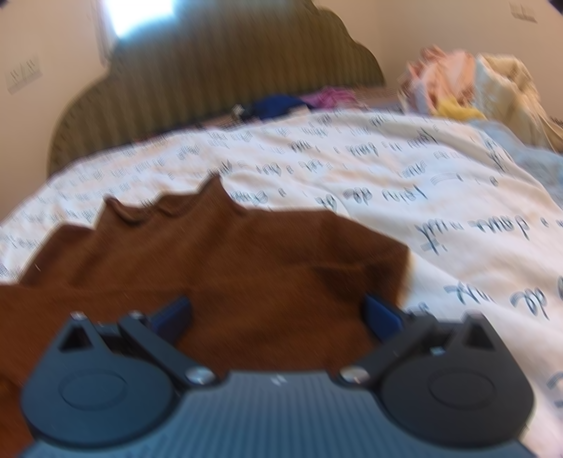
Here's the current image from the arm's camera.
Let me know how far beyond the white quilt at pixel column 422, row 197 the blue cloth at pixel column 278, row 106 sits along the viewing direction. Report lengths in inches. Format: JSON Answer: {"estimate_in": 24.0}
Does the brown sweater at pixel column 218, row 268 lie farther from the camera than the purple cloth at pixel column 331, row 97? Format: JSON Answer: {"estimate": false}
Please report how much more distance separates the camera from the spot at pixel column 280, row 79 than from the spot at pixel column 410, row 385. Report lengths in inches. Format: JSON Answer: {"estimate_in": 44.4}
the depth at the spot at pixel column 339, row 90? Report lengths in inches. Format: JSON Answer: {"estimate_in": 32.0}
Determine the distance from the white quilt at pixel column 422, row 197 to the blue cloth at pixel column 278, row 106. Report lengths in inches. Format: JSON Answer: {"estimate_in": 29.3}
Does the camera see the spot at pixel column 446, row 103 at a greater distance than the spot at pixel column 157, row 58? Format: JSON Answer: {"estimate": false}
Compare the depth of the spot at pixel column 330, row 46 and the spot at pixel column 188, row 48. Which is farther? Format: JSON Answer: {"estimate": "spot at pixel column 330, row 46"}
